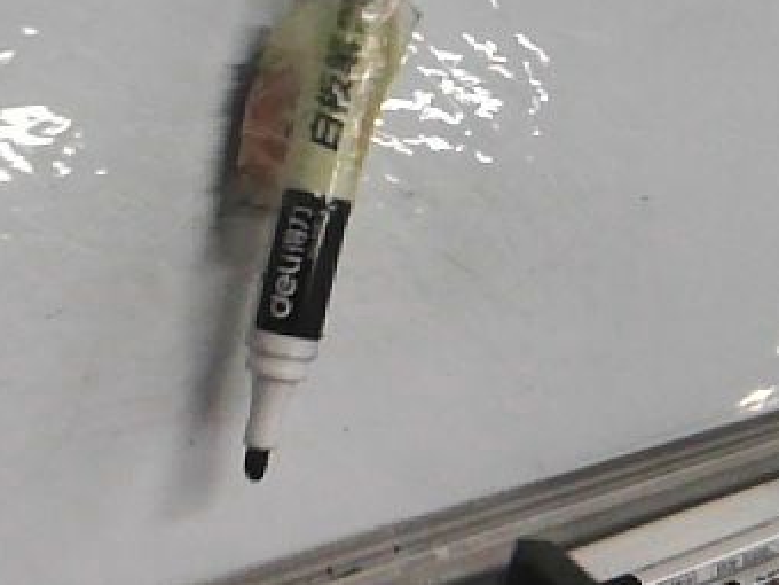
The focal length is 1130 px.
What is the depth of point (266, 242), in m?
0.239
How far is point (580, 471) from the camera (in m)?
0.290
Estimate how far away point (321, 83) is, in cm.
21.4
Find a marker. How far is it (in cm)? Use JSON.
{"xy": [360, 51], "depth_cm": 21.3}
